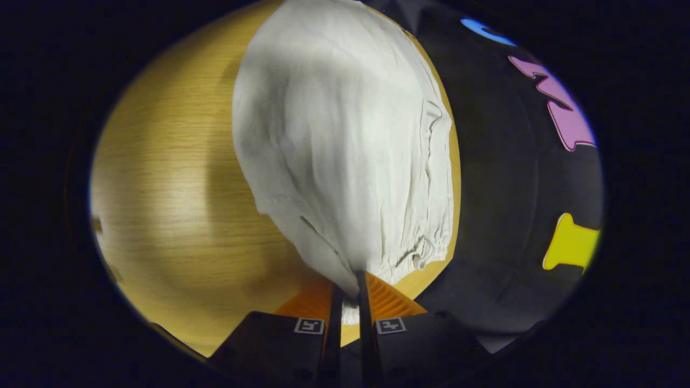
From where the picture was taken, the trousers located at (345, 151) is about 12.3 cm away.
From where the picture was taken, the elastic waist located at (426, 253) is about 20.6 cm away.
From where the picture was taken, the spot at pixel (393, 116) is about 16.3 cm away.
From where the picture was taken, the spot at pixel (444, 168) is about 27.9 cm away.
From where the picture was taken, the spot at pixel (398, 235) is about 17.3 cm away.
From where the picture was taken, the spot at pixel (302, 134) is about 10.2 cm away.
